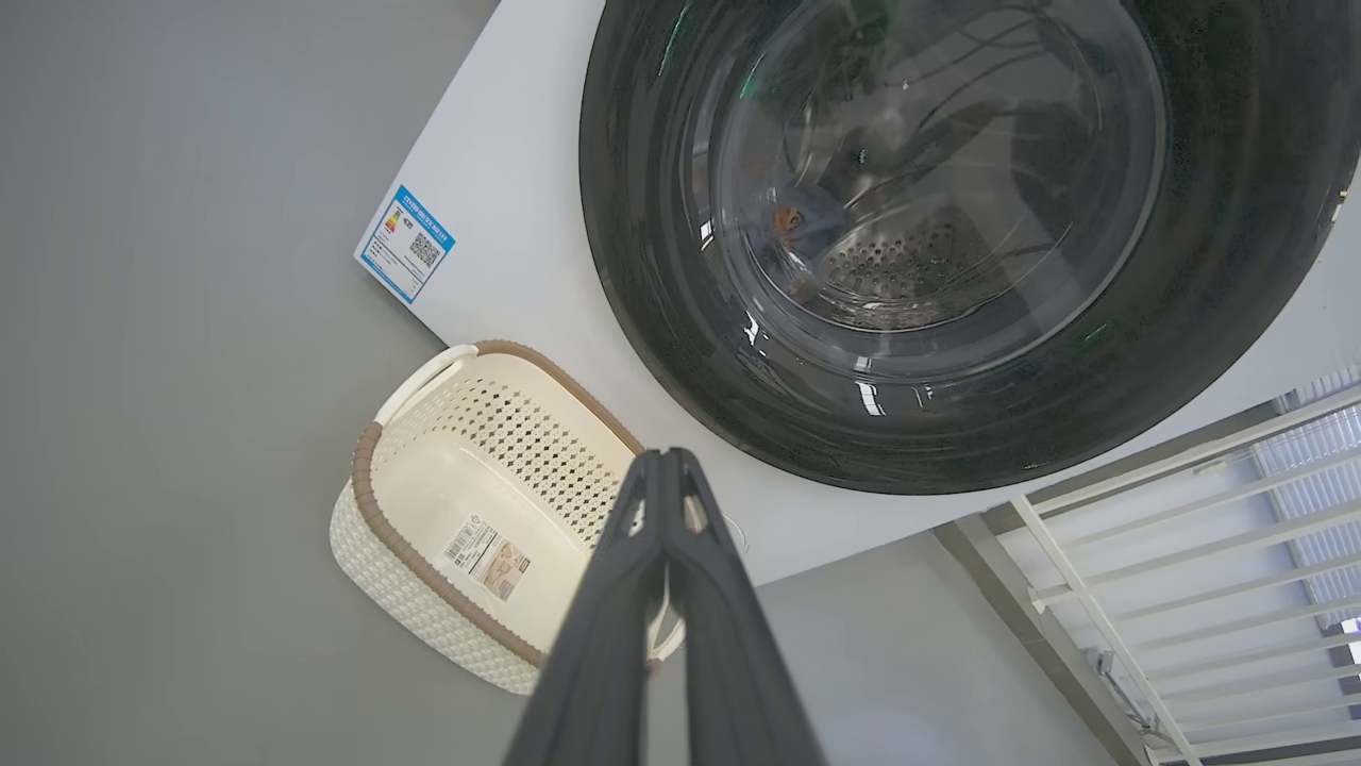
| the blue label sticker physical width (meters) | 0.068 |
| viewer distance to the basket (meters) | 0.530 |
